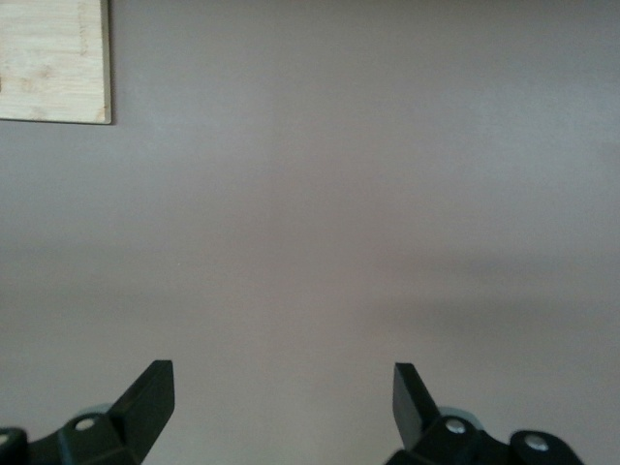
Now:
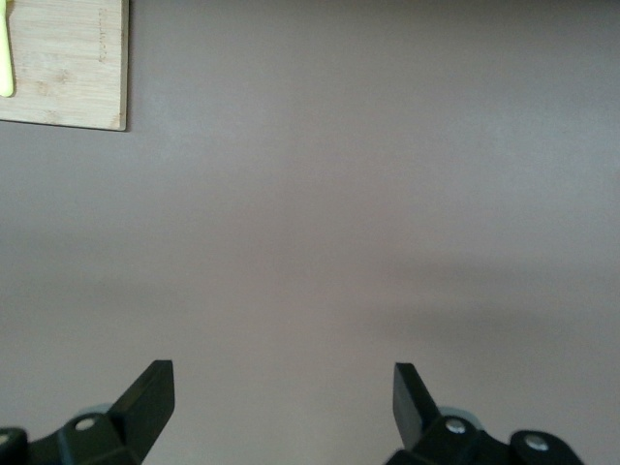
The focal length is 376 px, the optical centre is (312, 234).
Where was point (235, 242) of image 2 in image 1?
[225, 230]
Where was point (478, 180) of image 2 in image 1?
[463, 158]
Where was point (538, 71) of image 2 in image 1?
[519, 44]
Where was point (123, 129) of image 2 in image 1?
[108, 122]
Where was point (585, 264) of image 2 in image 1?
[575, 238]
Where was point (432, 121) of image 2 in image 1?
[415, 100]
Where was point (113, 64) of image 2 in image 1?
[95, 57]
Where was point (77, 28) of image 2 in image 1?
[57, 23]
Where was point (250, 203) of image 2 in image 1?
[237, 191]
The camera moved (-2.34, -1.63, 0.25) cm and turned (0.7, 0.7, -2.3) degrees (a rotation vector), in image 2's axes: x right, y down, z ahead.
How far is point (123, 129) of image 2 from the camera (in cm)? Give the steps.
In image 1: (108, 122)
Lens distortion: small
With the camera's turn undone = (108, 122) rotated by (-0.7, -0.7, 2.3) degrees = (107, 118)
Parallax in x = 107 - 123 = -16 px
Pixels from centre = 107 - 312 = -205 px
Depth = (focal length * move right - pixels from centre * move ahead) / parallax = (376 * (-2.34) - (-205) * 0.25) / (-16) = (-879.84 - (-51.25)) / (-16) = -828.59 / (-16) = 51.8 cm
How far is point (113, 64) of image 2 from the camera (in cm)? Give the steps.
In image 1: (95, 57)
Lens distortion: small
With the camera's turn undone = (95, 57) rotated by (-0.7, -0.7, 2.3) degrees = (97, 53)
Parallax in x = 97 - 113 = -16 px
Pixels from centre = 97 - 312 = -215 px
Depth = (focal length * move right - pixels from centre * move ahead) / parallax = (376 * (-2.34) - (-215) * 0.25) / (-16) = (-879.84 - (-53.75)) / (-16) = -826.09 / (-16) = 51.6 cm
